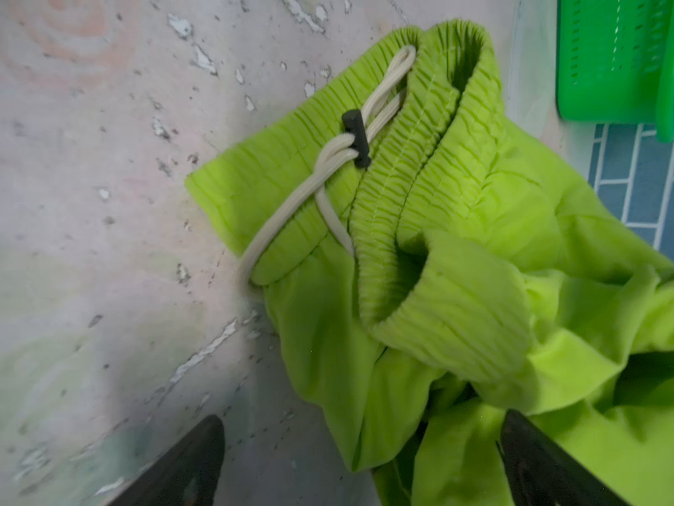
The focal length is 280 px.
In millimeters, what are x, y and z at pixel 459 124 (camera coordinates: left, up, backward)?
(-59, 57, -133)

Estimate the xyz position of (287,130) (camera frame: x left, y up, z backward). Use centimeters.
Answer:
(2.0, 4.9, -12.4)

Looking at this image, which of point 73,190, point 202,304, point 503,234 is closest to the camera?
point 73,190

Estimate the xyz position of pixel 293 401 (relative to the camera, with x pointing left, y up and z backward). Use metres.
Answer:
(0.023, -0.076, -0.155)

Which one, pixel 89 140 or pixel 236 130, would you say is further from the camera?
pixel 236 130

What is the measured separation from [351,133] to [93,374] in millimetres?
132

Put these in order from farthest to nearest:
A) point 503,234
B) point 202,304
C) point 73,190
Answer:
point 503,234 → point 202,304 → point 73,190

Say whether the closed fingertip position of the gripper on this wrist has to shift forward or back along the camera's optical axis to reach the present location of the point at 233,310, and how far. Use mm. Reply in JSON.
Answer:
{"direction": "forward", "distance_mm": 38}

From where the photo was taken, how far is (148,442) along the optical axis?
11.8cm

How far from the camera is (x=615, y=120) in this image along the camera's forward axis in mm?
284

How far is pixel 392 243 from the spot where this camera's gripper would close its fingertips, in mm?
73

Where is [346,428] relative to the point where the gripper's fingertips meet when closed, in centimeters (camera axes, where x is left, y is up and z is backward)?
(0.1, -2.0, -3.4)

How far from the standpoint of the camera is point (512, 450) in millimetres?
79

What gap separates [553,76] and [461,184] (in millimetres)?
291

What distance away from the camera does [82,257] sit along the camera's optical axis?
101 millimetres

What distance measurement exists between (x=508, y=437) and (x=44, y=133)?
0.540 feet

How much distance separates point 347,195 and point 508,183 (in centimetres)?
10.1

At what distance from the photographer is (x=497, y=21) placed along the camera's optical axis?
22.6 cm

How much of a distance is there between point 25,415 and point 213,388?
0.06m

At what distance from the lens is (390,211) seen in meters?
0.14

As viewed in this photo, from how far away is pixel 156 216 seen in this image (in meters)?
0.11

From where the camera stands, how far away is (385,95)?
0.14 m

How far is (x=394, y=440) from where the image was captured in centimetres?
12.6

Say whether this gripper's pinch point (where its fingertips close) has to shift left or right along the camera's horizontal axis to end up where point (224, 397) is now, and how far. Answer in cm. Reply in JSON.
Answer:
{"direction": "left", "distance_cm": 5.7}

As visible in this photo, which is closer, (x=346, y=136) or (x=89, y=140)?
(x=89, y=140)

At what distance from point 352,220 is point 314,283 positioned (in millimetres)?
33
